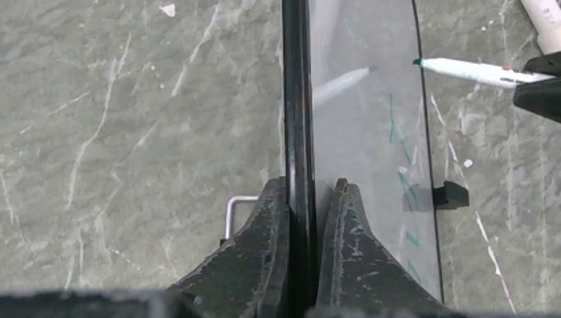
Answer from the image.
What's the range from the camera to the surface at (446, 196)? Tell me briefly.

41.1 cm, roughly.

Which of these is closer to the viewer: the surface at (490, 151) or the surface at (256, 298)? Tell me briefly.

The surface at (256, 298) sits closer.

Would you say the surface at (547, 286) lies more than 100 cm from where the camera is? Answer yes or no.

No.

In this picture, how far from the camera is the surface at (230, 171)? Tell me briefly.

Roughly 41.6 cm from the viewpoint.

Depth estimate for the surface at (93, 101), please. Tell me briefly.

Estimated at 41.8 cm.

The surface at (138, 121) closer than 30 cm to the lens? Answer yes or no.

No.

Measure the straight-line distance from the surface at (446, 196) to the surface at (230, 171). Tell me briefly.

I get 15.8 cm.

